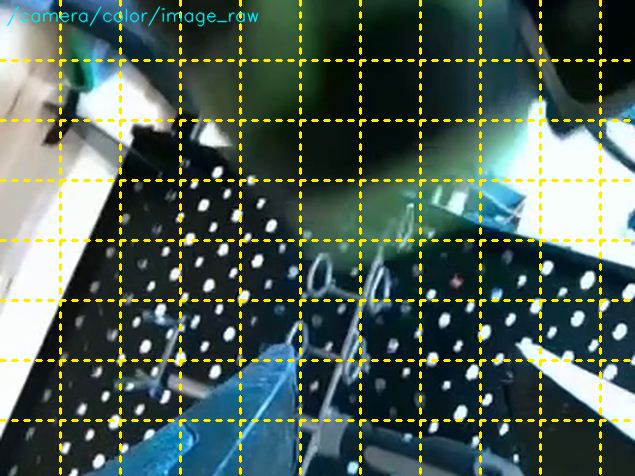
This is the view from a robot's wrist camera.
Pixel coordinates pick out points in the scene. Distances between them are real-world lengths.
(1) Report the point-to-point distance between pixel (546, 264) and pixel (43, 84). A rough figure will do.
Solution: approx. 32 cm
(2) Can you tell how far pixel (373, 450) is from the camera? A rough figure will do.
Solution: approx. 29 cm
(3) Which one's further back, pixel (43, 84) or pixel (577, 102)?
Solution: pixel (43, 84)
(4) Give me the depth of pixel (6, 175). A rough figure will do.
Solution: approx. 34 cm
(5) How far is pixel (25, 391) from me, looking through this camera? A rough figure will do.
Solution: approx. 37 cm
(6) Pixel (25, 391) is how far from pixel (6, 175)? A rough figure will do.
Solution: approx. 14 cm
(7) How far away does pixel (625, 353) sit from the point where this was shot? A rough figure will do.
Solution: approx. 33 cm
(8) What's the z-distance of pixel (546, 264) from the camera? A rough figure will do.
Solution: approx. 35 cm
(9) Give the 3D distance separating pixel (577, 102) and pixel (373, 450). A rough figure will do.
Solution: approx. 21 cm
